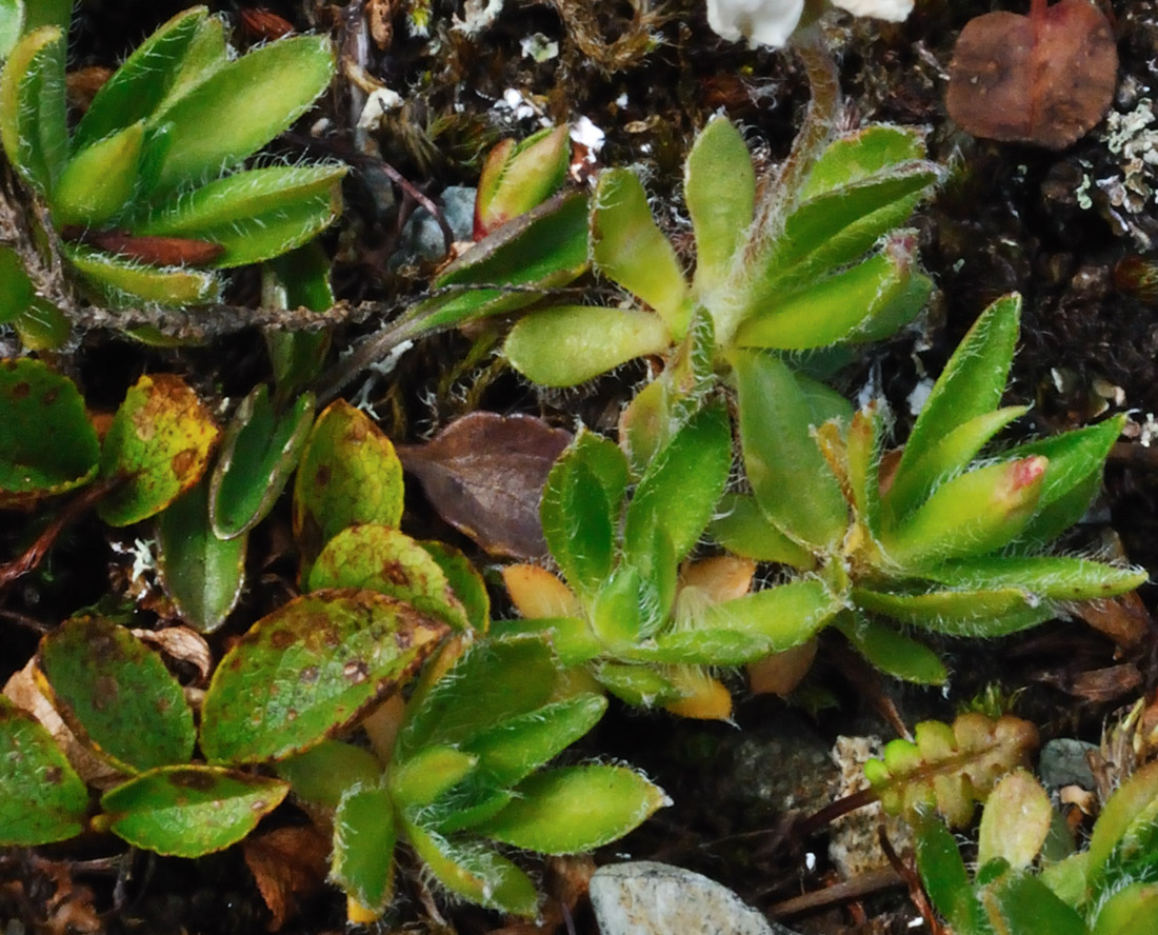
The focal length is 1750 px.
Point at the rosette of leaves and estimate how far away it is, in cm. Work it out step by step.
Location: (749, 255)
Edges: (508, 338), (933, 185)
Size in pixels = sqrt((933 - 508)^2 + (338 - 185)^2) = 452 px
Actual size: about 2.2 cm
Distance from the camera = focal length * actual size / size in pixels = 1750 * 2.2 / 452 = 8.5 cm
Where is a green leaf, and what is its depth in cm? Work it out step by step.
Location: (311, 673)
Edges: (201, 736), (417, 613)
Size in pixels = sqrt((417 - 201)^2 + (736 - 613)^2) = 249 px
Actual size: about 1.1 cm
Distance from the camera = focal length * actual size / size in pixels = 1750 * 1.1 / 249 = 7.7 cm
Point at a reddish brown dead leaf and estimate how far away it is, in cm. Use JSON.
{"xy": [490, 477], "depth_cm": 9.0}
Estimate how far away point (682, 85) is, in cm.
9.8
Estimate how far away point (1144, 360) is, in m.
0.097
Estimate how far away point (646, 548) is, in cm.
8.5
